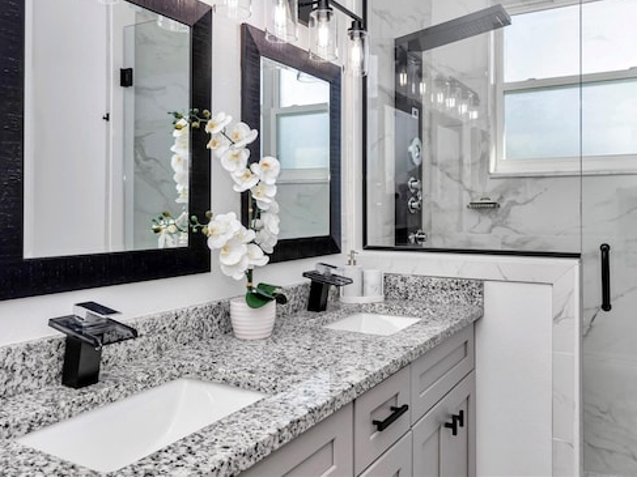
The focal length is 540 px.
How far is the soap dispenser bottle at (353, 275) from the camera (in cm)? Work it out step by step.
Endpoints: (352, 249), (350, 300)
Real size ≈ 19.8 cm
Size in pixels = √((352 - 350)² + (300 - 249)²) = 51 px
Depth = focal length × real size / size in pixels = 540 × 19.8 / 51 = 209.6 cm
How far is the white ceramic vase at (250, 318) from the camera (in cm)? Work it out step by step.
Endpoints: (230, 318), (276, 318)
Real size ≈ 12.8 cm
Size in pixels = 276 - 230 = 46 px
Depth = focal length × real size / size in pixels = 540 × 12.8 / 46 = 150.3 cm
